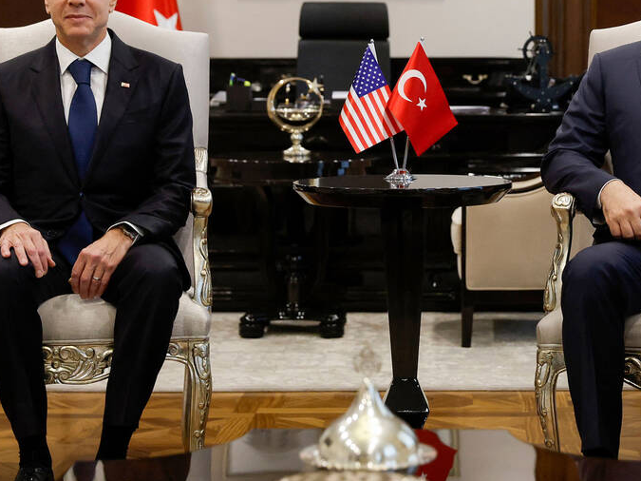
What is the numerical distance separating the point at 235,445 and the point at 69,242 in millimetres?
962

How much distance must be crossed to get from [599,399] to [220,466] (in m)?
0.90

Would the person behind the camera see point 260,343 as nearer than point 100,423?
No

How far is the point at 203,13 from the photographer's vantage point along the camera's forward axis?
7.20 m

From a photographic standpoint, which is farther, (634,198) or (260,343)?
(260,343)

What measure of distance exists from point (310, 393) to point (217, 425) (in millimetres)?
423

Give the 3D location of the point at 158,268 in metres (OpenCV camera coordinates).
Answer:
(-0.33, 0.06, 2.33)

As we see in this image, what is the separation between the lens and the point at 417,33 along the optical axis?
279 inches

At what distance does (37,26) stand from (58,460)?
1.08 metres

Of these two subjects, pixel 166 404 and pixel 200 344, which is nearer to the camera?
pixel 200 344

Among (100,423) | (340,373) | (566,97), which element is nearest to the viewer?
(100,423)

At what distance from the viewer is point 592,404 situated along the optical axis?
2168 millimetres

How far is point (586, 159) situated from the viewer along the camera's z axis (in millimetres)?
2490

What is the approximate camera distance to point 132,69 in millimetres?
2622

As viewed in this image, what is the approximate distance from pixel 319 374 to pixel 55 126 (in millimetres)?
1475

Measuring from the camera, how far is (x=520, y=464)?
61.6 inches

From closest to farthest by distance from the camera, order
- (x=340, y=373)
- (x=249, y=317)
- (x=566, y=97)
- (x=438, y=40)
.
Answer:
1. (x=340, y=373)
2. (x=249, y=317)
3. (x=566, y=97)
4. (x=438, y=40)

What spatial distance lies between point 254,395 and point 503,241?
113 cm

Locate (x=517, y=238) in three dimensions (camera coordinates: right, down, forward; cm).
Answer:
(70, -1, 404)

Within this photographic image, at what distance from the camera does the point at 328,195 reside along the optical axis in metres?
2.63

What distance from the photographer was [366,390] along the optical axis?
1282 millimetres

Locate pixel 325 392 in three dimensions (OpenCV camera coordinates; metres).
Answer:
(0.02, 0.46, 3.48)

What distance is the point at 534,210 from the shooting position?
3.99 m
